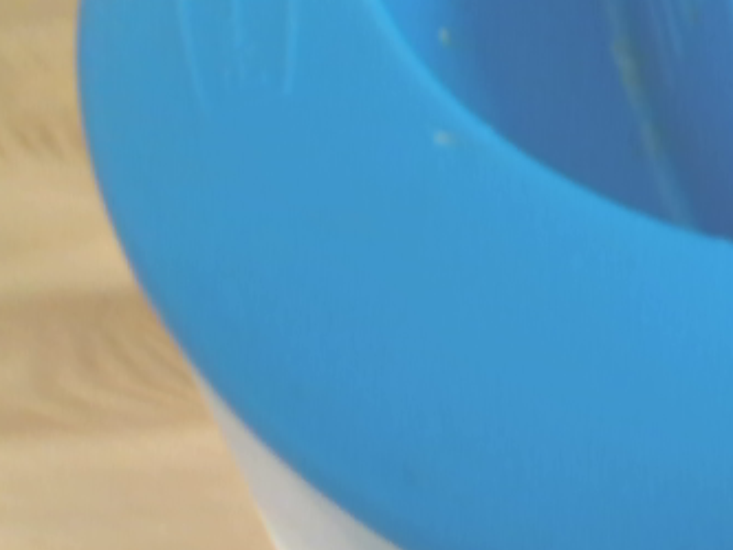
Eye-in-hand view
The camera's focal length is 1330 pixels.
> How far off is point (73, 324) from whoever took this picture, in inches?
Estimated at 17.9 inches.
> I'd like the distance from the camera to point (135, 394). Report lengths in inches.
Roughly 17.6 inches from the viewpoint.
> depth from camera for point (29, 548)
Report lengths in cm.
It's 42.3 centimetres away.
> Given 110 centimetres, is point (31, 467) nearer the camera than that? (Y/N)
Y.
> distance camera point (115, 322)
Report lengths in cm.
The camera is 45.6 centimetres from point (115, 322).
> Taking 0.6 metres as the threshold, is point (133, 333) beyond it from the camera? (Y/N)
N.
